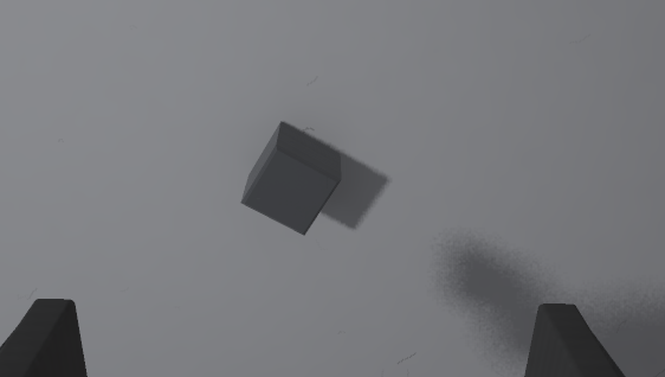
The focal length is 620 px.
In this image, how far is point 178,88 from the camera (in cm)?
25.1

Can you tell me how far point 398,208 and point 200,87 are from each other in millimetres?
99

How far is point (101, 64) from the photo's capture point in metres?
0.247

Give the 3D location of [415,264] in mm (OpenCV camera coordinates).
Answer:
(39, 35, 288)

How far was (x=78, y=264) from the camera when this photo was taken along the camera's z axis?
0.941 feet

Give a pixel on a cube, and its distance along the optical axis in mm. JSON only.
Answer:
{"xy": [292, 179], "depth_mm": 237}

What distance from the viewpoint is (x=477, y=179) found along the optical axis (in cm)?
26.9

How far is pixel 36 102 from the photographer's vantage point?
0.253m

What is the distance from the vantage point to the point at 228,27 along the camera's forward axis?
0.240 metres

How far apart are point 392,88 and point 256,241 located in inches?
3.63

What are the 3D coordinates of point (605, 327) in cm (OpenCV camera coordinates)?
(13.3, 6.8, 30.4)

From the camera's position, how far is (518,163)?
26.6cm

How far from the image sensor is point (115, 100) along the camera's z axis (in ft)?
0.830
